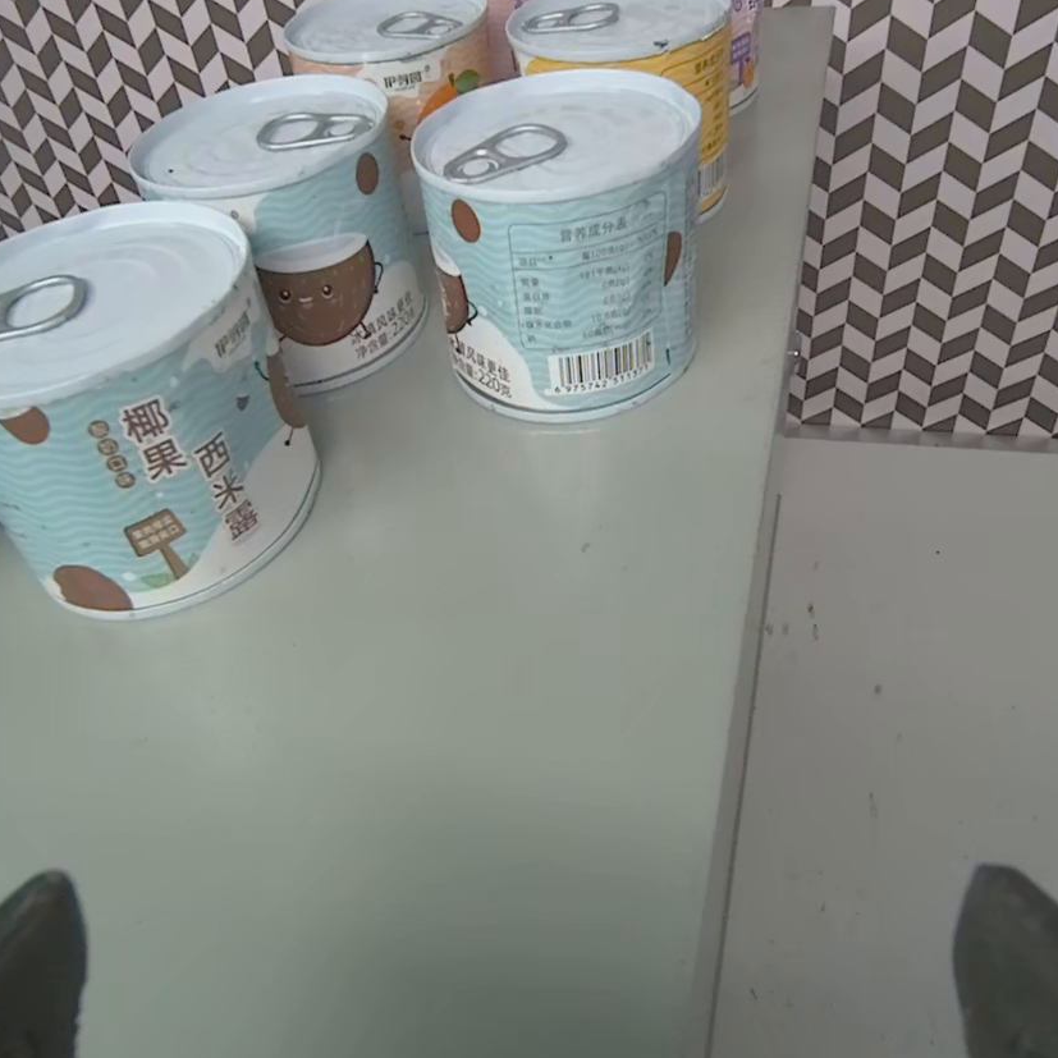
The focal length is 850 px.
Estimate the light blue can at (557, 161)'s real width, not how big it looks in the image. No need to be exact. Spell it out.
Seven centimetres.

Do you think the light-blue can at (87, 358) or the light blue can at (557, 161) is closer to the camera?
The light-blue can.

